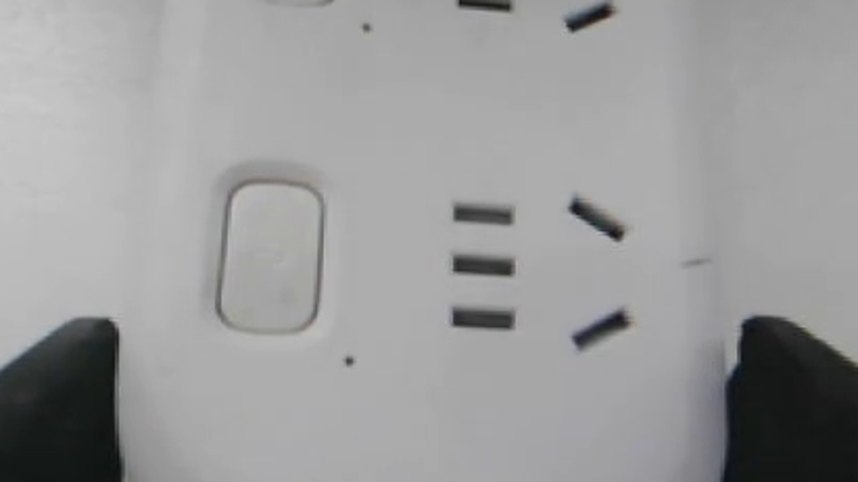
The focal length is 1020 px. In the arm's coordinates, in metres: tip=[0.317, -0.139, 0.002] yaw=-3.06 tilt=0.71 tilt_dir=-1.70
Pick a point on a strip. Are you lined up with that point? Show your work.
Strip: pixel (426, 418)
Going straight down, the gripper lands at: (436, 434)
Error right in the image ≈ -0.003 m
Error up in the image ≈ 0.001 m
Image right, in the arm's axes = (cos(yaw), sin(yaw)) = (cos(-3.06), sin(-3.06)) = (-0.997, -0.082)
Image up, in the arm's axes = (-sin(yaw), cos(yaw)) = (0.082, -0.997)
Move = error right · image right + error up · image up = -0.003 · (-0.997, -0.082) + 0.001 · (0.082, -0.997) = (0.003, -0.001) m
Target = tip + move = (0.317, -0.139) + (0.003, -0.001) = (0.320, -0.140) m
Distance to move = √(0.003² + (-0.001)²) = 0.003 m
Lined up (within 0.02 m)? 0.003 < 0.02, so yes
